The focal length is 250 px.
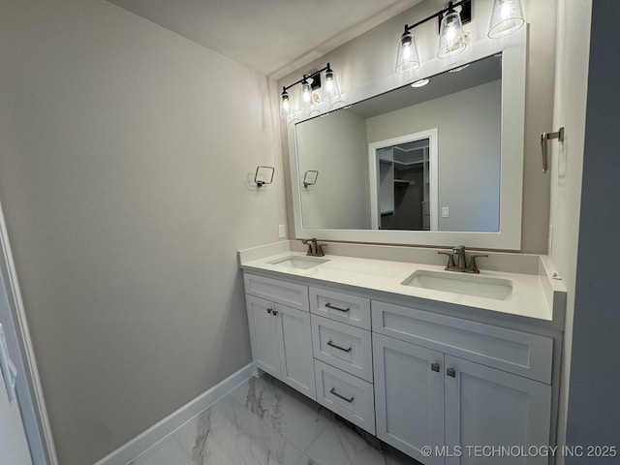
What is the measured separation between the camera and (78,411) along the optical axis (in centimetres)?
117

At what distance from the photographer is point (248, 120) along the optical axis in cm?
186

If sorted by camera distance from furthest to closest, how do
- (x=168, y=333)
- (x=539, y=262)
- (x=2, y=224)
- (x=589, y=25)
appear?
(x=168, y=333), (x=539, y=262), (x=2, y=224), (x=589, y=25)

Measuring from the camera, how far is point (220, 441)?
1394mm

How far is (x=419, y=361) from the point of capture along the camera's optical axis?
3.44ft

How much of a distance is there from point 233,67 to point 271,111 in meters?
0.41

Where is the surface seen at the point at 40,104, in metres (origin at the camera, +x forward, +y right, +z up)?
(1.05, -1.16, 0.55)

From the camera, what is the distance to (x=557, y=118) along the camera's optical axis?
93cm

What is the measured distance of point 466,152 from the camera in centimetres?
133

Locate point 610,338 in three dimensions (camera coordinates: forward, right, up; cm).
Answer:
(58, 71, -25)

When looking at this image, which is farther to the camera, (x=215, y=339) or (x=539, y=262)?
(x=215, y=339)

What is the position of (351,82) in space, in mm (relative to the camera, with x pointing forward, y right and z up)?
(1661, 278, 1012)

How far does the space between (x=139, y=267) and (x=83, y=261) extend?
23 cm

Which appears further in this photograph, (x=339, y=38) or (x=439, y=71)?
(x=339, y=38)

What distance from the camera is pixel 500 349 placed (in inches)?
34.0

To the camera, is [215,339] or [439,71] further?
[215,339]

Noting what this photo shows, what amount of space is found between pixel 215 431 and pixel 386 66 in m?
2.42

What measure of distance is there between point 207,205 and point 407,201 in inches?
51.3

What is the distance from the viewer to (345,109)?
1752 mm

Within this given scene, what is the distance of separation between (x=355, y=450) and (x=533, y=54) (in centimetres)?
208

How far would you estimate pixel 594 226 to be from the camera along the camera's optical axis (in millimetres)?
565

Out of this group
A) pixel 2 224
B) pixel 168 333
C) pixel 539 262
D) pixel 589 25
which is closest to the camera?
pixel 589 25

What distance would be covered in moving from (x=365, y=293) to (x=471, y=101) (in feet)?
3.73
